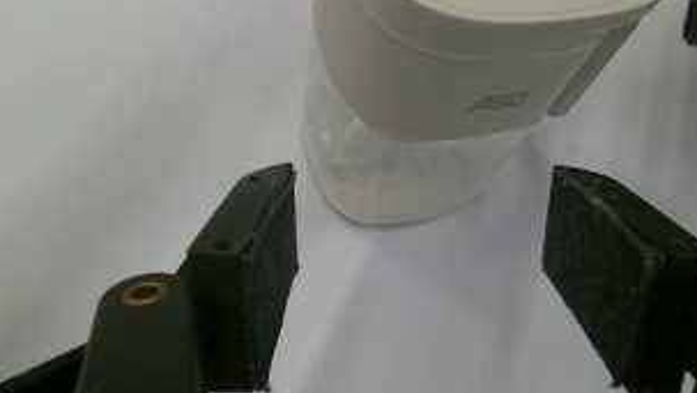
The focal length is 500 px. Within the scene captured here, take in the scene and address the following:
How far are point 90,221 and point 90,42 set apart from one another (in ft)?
0.29

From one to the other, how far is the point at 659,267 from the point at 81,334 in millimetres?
172

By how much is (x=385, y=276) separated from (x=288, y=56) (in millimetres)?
114

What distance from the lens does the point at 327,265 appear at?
0.19m

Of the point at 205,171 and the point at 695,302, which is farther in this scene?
the point at 205,171

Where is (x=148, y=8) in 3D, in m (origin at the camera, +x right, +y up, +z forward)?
(-0.094, 0.089, 0.238)

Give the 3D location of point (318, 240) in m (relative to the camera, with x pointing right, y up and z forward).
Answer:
(-0.011, -0.017, 0.198)

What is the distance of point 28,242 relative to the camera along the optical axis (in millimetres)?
183

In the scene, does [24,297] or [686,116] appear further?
[686,116]

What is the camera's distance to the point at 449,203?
21.2cm

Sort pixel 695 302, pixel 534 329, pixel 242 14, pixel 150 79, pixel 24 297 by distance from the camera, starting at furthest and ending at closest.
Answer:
1. pixel 242 14
2. pixel 150 79
3. pixel 534 329
4. pixel 24 297
5. pixel 695 302

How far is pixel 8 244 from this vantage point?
181 millimetres

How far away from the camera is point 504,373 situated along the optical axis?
0.18 metres

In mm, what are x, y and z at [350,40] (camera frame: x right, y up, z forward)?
(1, 46, 146)

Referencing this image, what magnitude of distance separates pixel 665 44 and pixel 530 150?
129 mm

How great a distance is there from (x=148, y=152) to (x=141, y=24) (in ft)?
0.23

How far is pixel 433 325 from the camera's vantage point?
0.19 metres

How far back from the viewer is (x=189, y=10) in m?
0.24

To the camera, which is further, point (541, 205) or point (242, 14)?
point (242, 14)

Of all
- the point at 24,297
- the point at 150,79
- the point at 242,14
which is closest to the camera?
the point at 24,297

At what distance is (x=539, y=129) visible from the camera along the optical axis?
23.9cm

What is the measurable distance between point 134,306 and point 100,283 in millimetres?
125

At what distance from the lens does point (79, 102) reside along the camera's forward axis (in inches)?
8.28
